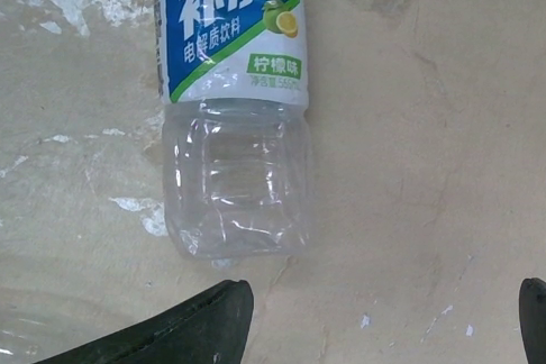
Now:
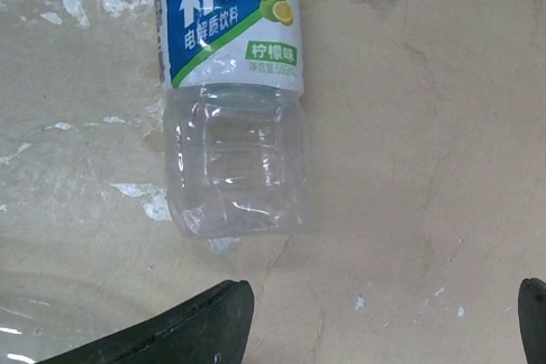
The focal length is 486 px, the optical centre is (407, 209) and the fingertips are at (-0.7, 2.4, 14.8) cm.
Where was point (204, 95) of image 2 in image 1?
[204, 110]
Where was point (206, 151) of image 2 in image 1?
[204, 168]
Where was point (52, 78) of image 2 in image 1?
[50, 89]
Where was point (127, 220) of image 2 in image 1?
[126, 235]
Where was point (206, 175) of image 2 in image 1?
[204, 194]
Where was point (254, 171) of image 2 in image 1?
[256, 188]
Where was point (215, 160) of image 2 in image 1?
[215, 175]
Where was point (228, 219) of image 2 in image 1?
[227, 239]
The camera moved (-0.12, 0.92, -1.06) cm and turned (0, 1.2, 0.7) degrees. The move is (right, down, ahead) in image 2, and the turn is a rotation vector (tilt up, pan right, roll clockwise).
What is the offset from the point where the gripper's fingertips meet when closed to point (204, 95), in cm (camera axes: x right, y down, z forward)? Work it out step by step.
Same point in image 1: (204, 110)
Lens distortion: small
Corrected for the turn = (204, 110) rotated by (0, -1.2, -0.7) degrees = (191, 112)
Shift in y = 112 - 95 = 17 px
Pixels from centre = 112 - 209 = -97 px
Depth = (focal length * move down - pixels from centre * move ahead) / shift = (486 * 0.92 - (-97) * (-1.06)) / 17 = (447.12 - 102.82) / 17 = 344.3 / 17 = 20.3 cm
Right of the camera = (x - centre x) * depth / focal length = (204 - 407) * 20.3 / 486 = -8.5 cm
Down from the camera = (y - centre y) * depth / focal length = (95 - 209) * 20.3 / 486 = -4.8 cm
From the fingertips = (right, down, depth) - fingertips = (-8.5, -4.8, 20.3) - (-0.7, 2.4, 14.8) = (-7.8, -7.2, 5.5) cm
Would closing now pinch that exact spot? no
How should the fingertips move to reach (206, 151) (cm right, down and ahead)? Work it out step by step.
Same point in image 1: (204, 168)
Lens distortion: small
Corrected for the turn = (204, 168) rotated by (0, -1.2, -0.7) degrees = (191, 170)
Shift in y = 170 - 151 = 19 px
Pixels from centre = 170 - 209 = -39 px
Depth = (focal length * move down - pixels from centre * move ahead) / shift = (486 * 0.92 - (-39) * (-1.06)) / 19 = (447.12 - 41.34) / 19 = 405.78 / 19 = 21.4 cm
Right of the camera ≈ -9.0 cm
Down from the camera ≈ -2.6 cm
From the fingertips = (right, down, depth) - fingertips = (-9.0, -2.6, 21.4) - (-0.7, 2.4, 14.8) = (-8.3, -5.0, 6.6) cm
Would closing now pinch that exact spot? no
